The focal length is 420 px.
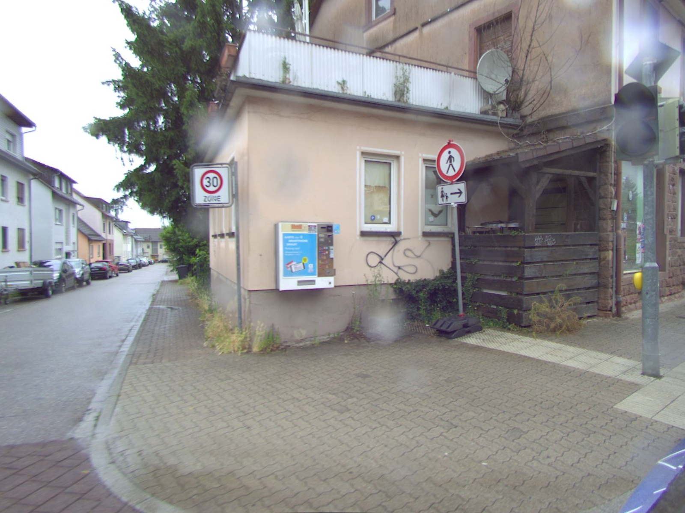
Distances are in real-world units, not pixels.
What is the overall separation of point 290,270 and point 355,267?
137cm

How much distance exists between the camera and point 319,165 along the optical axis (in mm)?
7078

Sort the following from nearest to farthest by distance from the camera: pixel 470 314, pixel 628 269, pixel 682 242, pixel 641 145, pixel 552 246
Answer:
pixel 641 145, pixel 552 246, pixel 470 314, pixel 628 269, pixel 682 242

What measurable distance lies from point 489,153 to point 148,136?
5284 millimetres

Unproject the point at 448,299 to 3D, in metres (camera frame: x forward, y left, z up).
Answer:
(8.07, -1.98, -0.78)

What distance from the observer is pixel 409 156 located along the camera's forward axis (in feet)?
25.9

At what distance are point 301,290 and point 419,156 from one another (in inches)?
130

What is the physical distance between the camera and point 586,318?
7336 millimetres

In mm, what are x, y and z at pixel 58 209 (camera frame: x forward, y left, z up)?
(35869, 24527, 3917)

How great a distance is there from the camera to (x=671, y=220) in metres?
9.99

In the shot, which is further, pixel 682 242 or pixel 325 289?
pixel 682 242

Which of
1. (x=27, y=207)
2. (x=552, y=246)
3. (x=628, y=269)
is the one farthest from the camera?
(x=27, y=207)

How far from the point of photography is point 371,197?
7699 mm

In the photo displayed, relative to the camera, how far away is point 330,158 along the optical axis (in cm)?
717

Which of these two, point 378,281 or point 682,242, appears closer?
point 378,281

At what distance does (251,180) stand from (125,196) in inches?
413

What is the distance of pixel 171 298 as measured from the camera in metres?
14.9

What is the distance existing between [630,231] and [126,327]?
1089 centimetres

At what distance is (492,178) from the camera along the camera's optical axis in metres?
8.83

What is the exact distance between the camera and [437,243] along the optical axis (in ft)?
27.0

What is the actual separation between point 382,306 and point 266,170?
2930 millimetres

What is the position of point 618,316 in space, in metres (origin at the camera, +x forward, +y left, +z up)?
(7.75, -4.92, -1.02)

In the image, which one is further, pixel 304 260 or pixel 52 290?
pixel 52 290
